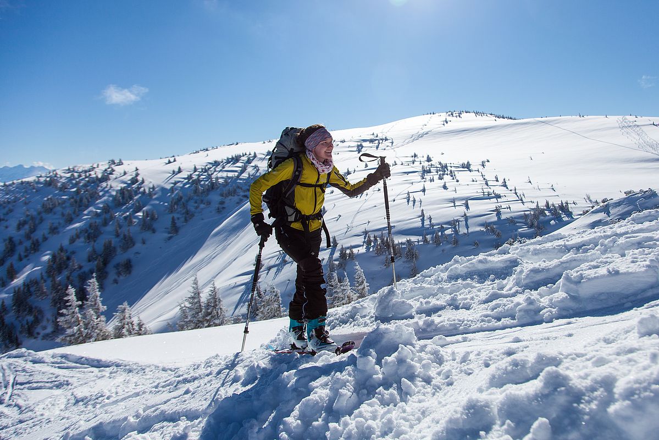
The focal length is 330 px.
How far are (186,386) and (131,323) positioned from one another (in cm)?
3363

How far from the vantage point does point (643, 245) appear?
4379 mm

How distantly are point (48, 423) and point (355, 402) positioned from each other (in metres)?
4.85

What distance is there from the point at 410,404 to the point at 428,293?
3508 millimetres

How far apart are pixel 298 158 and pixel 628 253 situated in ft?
14.5

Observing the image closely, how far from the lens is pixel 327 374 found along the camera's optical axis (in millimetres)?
3127

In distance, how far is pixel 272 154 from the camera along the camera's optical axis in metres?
4.49

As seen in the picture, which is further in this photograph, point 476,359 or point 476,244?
point 476,244

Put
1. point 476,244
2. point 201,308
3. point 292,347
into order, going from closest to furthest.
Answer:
point 292,347 < point 201,308 < point 476,244

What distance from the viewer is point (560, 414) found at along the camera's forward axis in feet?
5.57

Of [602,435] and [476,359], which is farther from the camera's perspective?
[476,359]

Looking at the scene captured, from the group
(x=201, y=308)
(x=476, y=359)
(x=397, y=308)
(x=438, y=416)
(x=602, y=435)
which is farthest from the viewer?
(x=201, y=308)

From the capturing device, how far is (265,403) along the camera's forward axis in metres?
3.03

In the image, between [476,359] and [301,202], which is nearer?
[476,359]

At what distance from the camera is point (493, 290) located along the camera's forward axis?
4.82 m

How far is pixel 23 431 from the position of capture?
4574mm

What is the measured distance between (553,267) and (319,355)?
353 centimetres

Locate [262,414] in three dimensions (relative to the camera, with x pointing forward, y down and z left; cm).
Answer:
(289, 172, 59)

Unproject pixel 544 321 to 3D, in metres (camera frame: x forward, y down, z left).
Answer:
(3.59, 1.11, -2.36)

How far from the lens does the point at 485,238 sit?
58031mm

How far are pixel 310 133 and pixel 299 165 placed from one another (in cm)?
48

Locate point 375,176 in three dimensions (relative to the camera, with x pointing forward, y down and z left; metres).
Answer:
(5.37, -0.71, -0.75)

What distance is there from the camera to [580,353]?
2.09 m
